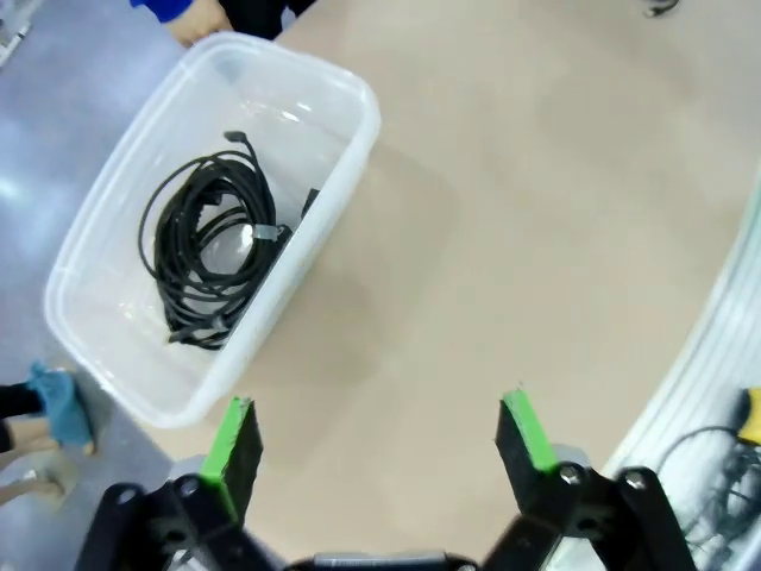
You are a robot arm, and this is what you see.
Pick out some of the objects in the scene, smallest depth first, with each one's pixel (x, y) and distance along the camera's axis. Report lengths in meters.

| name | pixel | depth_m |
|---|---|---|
| coiled black cable | [202, 306] | 0.420 |
| clear plastic bin | [313, 125] | 0.423 |
| clear plastic bin | [719, 358] | 0.514 |
| blue cloth | [69, 424] | 1.255 |

